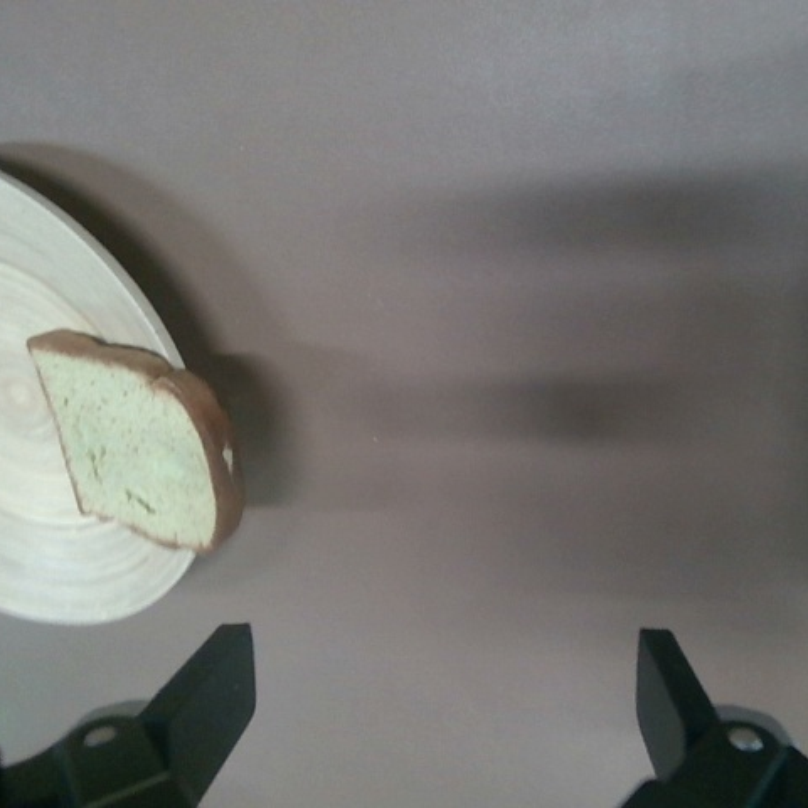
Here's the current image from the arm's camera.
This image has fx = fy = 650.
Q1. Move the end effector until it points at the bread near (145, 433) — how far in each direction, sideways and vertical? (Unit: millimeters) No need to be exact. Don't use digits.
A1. one hundred seventy-one millimetres to the left / twenty-five millimetres up

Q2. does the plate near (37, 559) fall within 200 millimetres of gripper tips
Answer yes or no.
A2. no

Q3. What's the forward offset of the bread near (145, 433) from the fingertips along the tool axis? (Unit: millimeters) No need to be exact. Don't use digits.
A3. one hundred eighty-two millimetres

